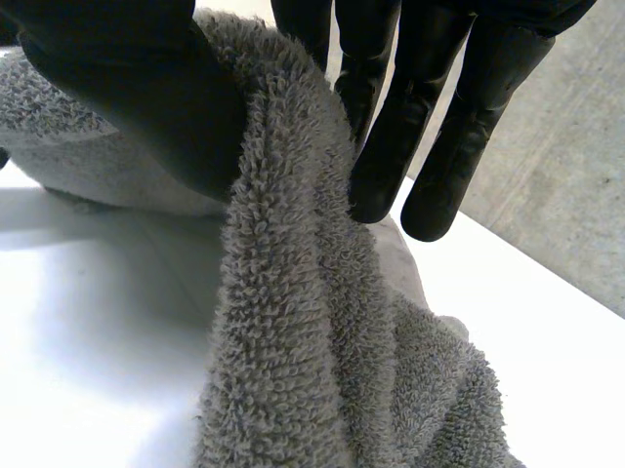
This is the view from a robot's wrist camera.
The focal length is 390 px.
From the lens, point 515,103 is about 605 mm away.
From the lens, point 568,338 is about 460 mm away.
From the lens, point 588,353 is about 445 mm away.
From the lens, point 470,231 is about 633 mm away.
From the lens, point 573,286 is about 585 mm away.
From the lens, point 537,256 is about 613 mm away.
